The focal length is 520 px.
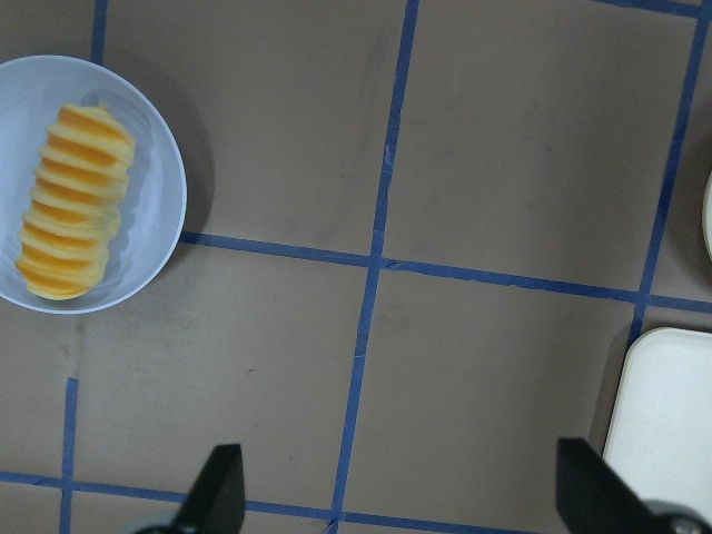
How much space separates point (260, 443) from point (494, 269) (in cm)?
26.0

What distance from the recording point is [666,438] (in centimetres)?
47.5

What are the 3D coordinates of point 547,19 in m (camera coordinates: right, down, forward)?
(0.153, -0.200, 0.417)

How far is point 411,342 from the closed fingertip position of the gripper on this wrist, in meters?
0.30

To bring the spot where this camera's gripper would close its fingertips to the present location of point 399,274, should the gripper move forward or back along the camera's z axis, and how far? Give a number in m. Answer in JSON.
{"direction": "forward", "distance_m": 0.287}

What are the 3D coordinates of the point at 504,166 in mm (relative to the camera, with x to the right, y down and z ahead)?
(123, -85, 435)

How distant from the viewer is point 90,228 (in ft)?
1.30

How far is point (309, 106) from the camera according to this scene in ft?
1.39

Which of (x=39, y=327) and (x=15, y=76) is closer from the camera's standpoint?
(x=15, y=76)

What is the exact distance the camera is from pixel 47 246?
0.39 metres

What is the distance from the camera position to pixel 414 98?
0.42m

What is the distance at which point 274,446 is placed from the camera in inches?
18.44

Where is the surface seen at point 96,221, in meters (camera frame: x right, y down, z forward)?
(-0.202, -0.035, 0.398)

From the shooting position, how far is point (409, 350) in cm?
45.8

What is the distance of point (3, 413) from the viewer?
1.499 feet

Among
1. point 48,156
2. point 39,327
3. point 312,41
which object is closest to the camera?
point 48,156

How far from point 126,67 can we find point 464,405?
405 millimetres

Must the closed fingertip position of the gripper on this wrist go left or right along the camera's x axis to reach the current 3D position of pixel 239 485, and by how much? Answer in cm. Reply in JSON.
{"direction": "left", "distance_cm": 4.4}

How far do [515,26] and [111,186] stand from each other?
34.4 cm

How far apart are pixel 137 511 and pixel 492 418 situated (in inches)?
13.24

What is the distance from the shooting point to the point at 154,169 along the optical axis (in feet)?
1.39

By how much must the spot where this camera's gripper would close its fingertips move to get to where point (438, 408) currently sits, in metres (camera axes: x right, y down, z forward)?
(0.061, 0.070, 0.307)

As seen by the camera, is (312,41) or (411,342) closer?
(312,41)

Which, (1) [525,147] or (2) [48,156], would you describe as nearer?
(2) [48,156]

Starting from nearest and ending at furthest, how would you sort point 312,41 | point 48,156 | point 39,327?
point 48,156, point 312,41, point 39,327

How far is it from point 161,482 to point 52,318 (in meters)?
0.17

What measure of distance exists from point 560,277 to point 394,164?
0.574ft
